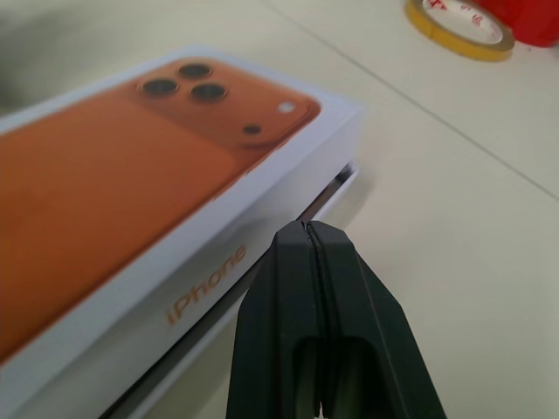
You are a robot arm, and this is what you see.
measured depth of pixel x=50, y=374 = 68 millimetres.
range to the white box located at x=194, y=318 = 99 millimetres.
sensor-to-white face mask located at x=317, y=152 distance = Not in frame.
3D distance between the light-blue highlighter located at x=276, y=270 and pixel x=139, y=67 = Not found.
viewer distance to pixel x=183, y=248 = 88 millimetres.
